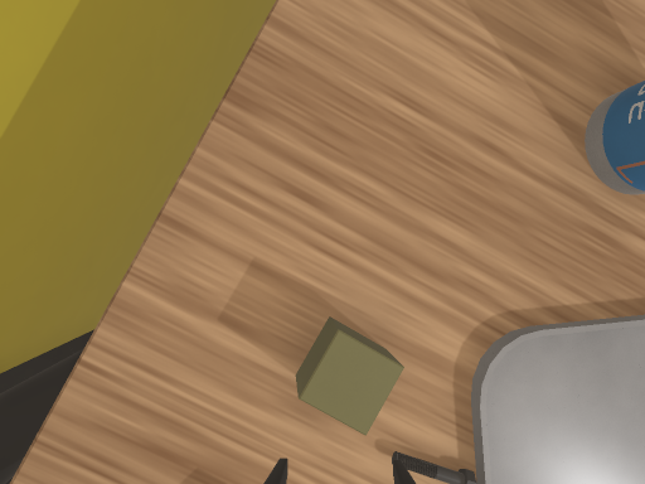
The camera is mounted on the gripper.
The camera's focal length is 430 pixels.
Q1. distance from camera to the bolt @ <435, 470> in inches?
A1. ~9.9 inches

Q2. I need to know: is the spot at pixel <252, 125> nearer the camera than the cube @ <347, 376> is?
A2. no

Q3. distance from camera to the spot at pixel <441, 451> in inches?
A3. ~10.3 inches

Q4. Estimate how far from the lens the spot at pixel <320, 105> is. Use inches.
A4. ~10.0 inches

